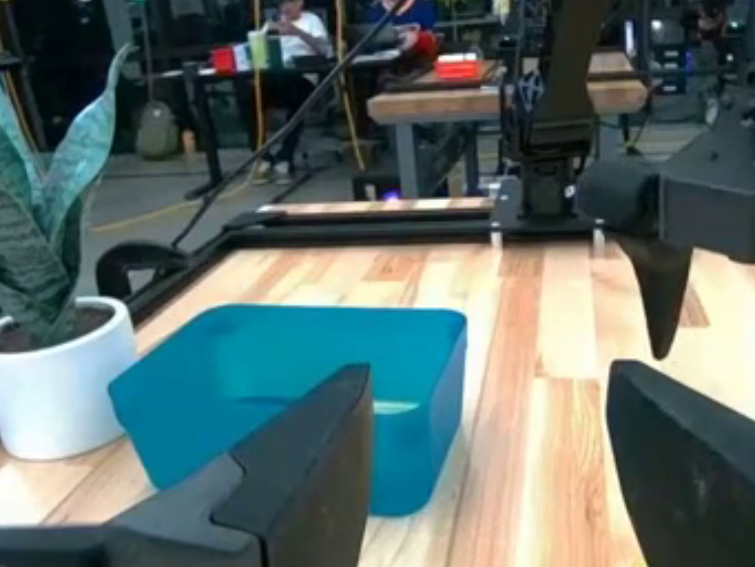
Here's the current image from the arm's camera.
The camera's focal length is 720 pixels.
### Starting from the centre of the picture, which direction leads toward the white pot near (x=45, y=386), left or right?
Left

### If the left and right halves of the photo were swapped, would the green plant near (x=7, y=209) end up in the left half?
No

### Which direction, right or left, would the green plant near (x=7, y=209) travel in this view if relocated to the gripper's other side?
Right

